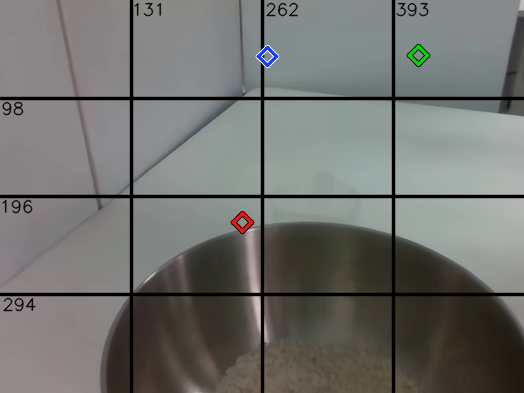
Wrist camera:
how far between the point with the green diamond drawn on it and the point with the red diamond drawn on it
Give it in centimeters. 42.1 centimetres
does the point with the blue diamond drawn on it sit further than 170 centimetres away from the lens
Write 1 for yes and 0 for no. 0
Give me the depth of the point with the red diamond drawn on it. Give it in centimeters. 56.0 centimetres
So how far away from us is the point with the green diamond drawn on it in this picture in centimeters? 81.8 centimetres
